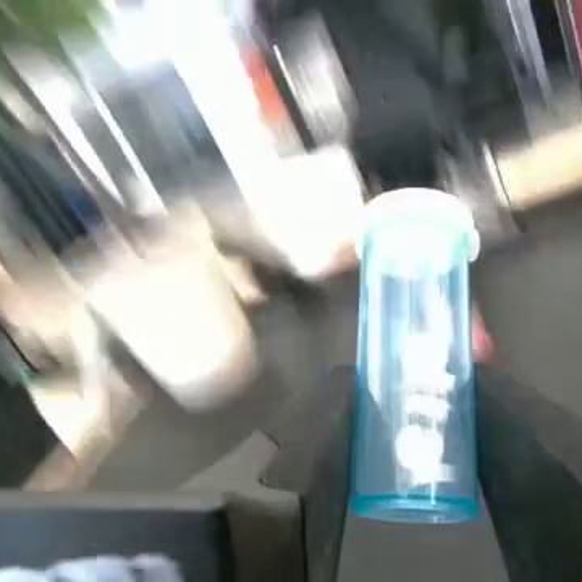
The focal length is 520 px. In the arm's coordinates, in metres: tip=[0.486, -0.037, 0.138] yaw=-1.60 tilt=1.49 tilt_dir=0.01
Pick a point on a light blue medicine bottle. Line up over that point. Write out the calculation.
Light blue medicine bottle: at (414, 364)
Going straight down, the gripper lands at: (408, 381)
Gap right in the image ≈ 0.004 m
Gap up in the image ≈ -0.013 m (measured in the arm's xy plane; from this camera angle, the point appears above the landing spot)
Image right, in the arm's axes = (cos(yaw), sin(yaw)) = (cos(-1.60), sin(-1.60)) = (-0.029, -1.000)
Image up, in the arm's axes = (-sin(yaw), cos(yaw)) = (1.000, -0.029)
Move = gap right * image right + gap up * image up = 0.004 * (-0.029, -1.000) + (-0.013) * (1.000, -0.029) = (-0.013, -0.004) m
New position = tip + move = (0.486, -0.037) + (-0.013, -0.004) = (0.473, -0.041) m
Length of the move = sqrt((-0.013)^2 + (-0.004)^2) = 0.014 m
Lined up before the move (within 0.02 m)? 0.014 < 0.02, so yes
